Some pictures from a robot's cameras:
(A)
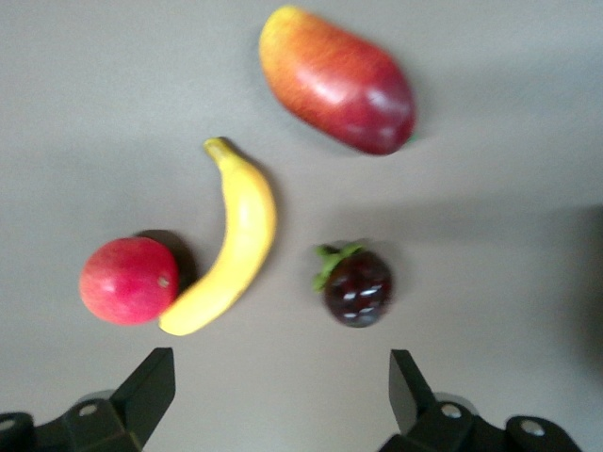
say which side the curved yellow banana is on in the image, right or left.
Left
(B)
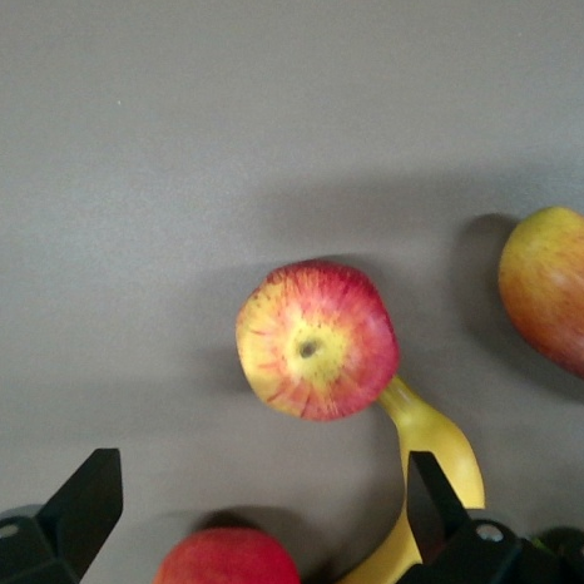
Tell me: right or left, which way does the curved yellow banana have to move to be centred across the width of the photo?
Left
